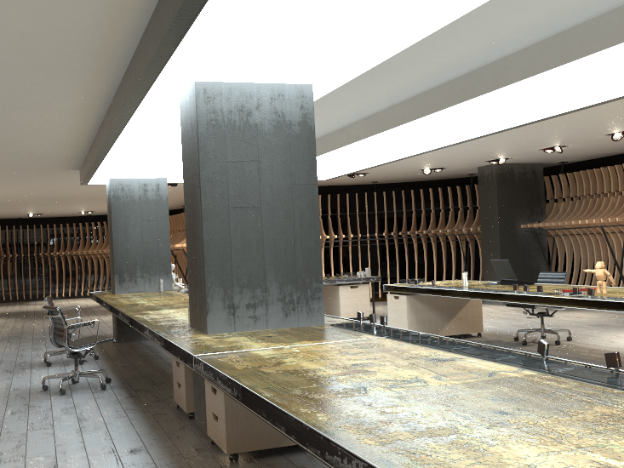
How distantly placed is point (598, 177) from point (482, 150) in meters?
2.91

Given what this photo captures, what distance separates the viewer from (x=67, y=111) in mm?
7441

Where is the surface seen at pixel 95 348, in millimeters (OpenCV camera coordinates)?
(-3159, 1673, 10988)

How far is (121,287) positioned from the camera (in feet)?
38.2

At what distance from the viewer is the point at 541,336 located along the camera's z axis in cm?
940

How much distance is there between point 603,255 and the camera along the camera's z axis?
13.9m

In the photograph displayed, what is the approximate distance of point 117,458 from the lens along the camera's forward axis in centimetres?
494

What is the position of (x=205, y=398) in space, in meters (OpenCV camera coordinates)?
(-0.77, 1.19, 5.44)

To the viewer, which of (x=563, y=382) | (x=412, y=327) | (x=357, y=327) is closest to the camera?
(x=563, y=382)

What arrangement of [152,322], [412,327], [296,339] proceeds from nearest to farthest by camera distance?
[296,339], [152,322], [412,327]

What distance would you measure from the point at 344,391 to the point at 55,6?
9.32 ft

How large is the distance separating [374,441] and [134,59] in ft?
12.9

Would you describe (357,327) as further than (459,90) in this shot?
No

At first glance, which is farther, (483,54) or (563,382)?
(483,54)

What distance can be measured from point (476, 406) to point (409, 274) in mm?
19824

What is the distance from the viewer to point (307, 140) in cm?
560

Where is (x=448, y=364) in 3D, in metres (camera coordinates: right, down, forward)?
(0.64, 0.61, 3.53)

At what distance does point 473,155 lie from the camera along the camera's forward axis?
43.2 feet

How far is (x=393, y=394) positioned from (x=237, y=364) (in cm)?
117

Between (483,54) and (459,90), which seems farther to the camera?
(459,90)

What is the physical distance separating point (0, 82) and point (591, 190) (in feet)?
36.7

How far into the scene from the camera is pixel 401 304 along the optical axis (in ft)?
32.6

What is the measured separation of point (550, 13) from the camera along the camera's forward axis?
494 cm
